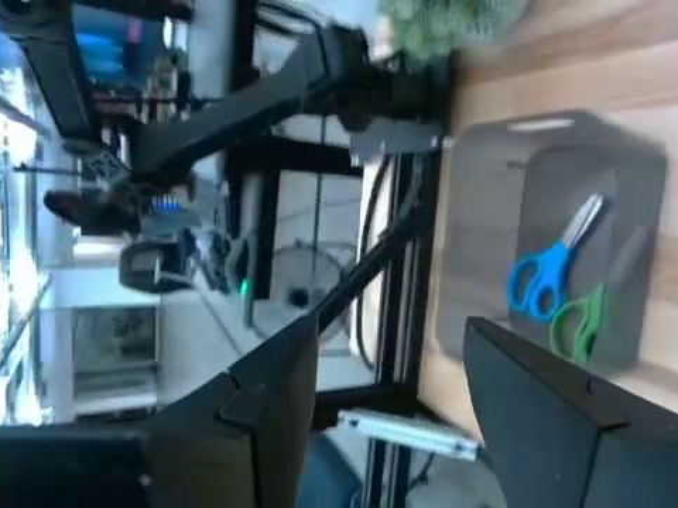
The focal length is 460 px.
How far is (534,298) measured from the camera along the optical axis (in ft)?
1.31

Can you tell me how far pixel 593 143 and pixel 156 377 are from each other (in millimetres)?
5784

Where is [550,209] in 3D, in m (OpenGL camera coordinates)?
(0.183, 0.038, -0.394)

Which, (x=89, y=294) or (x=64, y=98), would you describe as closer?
(x=64, y=98)

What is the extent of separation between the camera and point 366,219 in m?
0.67

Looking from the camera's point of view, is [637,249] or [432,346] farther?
[432,346]

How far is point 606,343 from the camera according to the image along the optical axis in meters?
0.34

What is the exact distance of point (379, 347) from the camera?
61.3cm

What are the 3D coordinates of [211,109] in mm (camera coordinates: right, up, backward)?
(-143, 162, -519)

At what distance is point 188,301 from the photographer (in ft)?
17.14

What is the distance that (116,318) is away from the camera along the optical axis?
5128mm

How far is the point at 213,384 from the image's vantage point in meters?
0.07

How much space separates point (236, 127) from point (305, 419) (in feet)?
1.51

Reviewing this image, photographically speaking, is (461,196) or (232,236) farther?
(232,236)

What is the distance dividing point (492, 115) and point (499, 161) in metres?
0.05

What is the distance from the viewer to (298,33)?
4.536 feet

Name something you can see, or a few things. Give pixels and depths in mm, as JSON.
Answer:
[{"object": "grey bin", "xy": [632, 170], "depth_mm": 333}]

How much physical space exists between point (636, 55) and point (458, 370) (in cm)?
33.6
